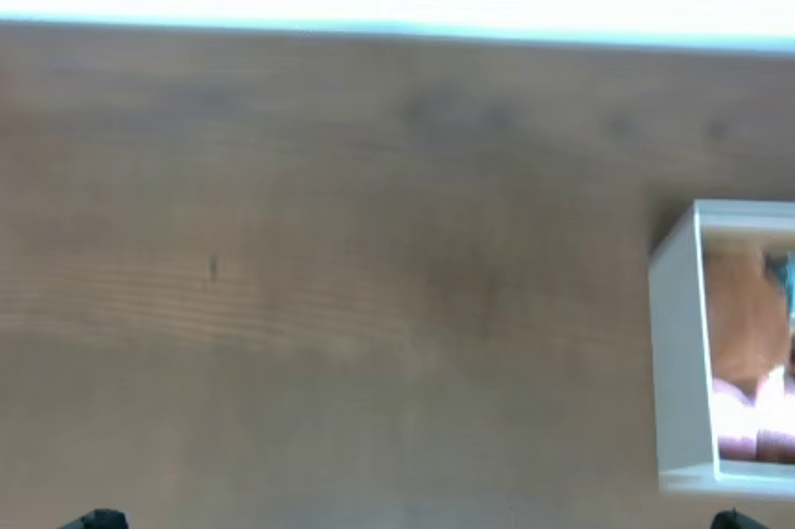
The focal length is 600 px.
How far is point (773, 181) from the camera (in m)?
0.54
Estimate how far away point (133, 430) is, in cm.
50.0
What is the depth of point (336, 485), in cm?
48.0
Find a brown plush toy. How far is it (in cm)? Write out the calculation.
Pixel: (744, 295)
Opposite edges: (742, 251), (752, 389)
Size in pixels = √((752 − 742)² + (389 − 251)²) = 138 px
Actual size ≈ 10.3 cm
Distance = focal length × actual size / size in pixels = 600 × 10.3 / 138 = 44.8 cm
